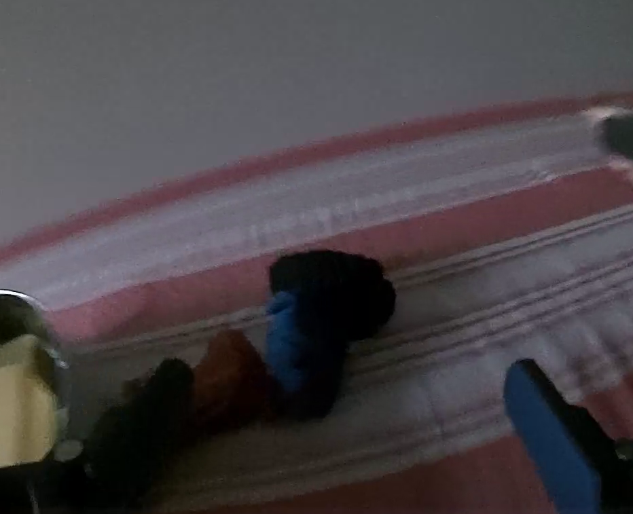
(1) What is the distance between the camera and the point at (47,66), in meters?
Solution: 0.334 m.
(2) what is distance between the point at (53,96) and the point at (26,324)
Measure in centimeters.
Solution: Roughly 28.7 cm in a straight line.
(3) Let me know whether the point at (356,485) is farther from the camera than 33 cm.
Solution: No.
